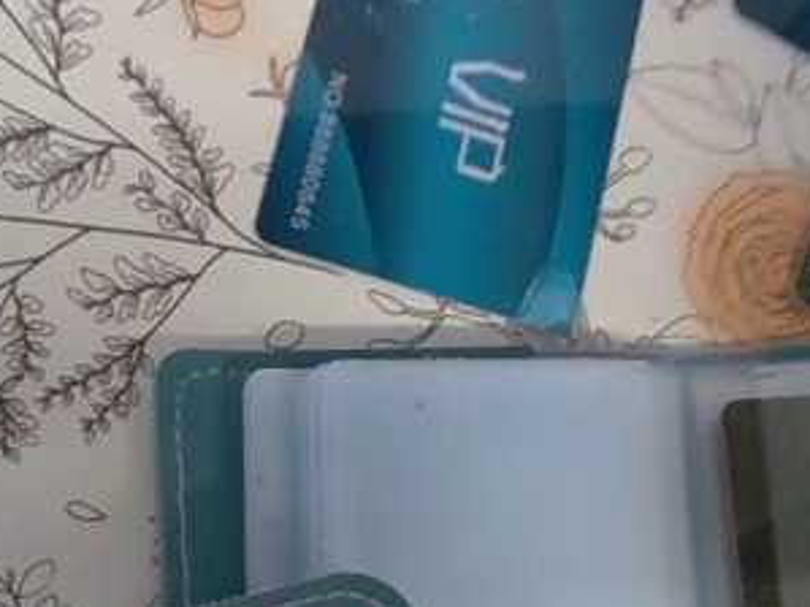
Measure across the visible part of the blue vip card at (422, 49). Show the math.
Actual size ≈ 5.3 cm
Endpoints: (313, 19), (619, 104)
Apparent size = sqrt((619 - 313)^2 + (104 - 19)^2) = 318 px
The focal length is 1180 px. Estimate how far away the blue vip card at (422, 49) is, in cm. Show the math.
Distance = focal length * actual size / apparent size = 1180 * 5.3 / 318 = 19.7 cm
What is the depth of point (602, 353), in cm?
19.3
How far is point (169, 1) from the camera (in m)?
0.182
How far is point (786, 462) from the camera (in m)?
0.186
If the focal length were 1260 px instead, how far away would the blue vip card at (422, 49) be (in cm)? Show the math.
Distance = focal length * actual size / apparent size = 1260 * 5.3 / 318 = 21.0 cm
